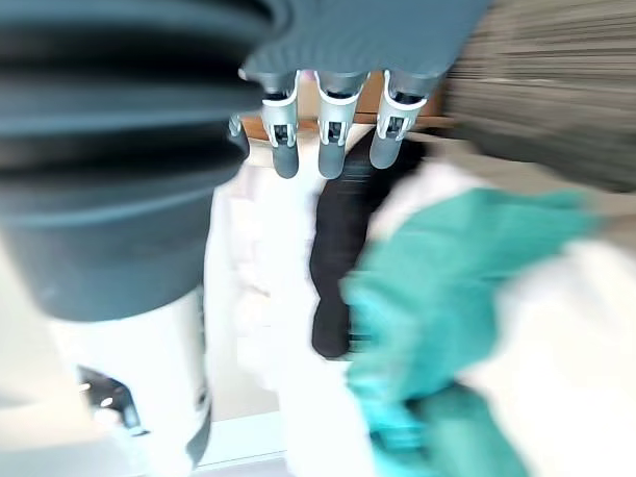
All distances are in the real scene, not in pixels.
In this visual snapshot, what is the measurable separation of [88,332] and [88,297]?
0.059ft

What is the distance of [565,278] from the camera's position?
188 millimetres

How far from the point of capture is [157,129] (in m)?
0.063

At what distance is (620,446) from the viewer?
6.10 inches

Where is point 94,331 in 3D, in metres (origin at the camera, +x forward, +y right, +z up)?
(0.098, -0.072, -0.030)

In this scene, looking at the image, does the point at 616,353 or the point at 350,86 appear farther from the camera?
the point at 616,353

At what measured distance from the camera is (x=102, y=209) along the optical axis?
60 mm

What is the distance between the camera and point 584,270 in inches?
7.24

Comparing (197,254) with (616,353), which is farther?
(616,353)

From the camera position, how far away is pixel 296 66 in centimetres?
7.1

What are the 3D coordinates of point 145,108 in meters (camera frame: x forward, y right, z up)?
(0.055, -0.030, 0.022)

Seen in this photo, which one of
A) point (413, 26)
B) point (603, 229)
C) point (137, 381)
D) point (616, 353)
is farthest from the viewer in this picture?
point (603, 229)

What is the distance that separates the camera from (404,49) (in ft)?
0.239

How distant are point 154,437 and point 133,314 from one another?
11.1 cm

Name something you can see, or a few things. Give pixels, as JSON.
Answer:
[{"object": "green cloth", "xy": [456, 301]}]

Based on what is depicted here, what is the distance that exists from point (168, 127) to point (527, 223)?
0.657 feet

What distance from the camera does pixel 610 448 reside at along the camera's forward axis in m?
0.158
